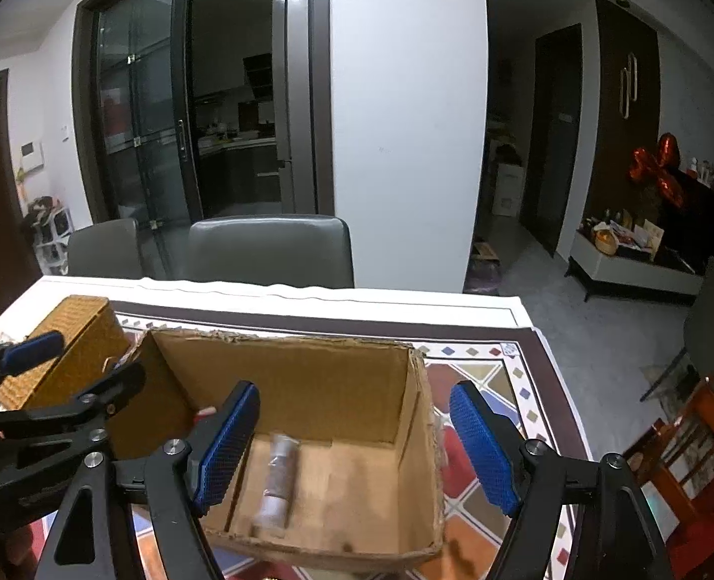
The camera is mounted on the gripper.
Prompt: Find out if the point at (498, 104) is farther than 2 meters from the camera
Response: yes

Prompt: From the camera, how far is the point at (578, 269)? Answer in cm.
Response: 189.9 centimeters

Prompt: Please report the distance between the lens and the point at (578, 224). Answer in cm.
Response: 186.2 centimeters

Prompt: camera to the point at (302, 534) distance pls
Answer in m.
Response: 0.209 meters

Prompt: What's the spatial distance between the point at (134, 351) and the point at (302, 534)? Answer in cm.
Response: 21.7 centimeters

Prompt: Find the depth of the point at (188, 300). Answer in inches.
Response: 21.1 inches

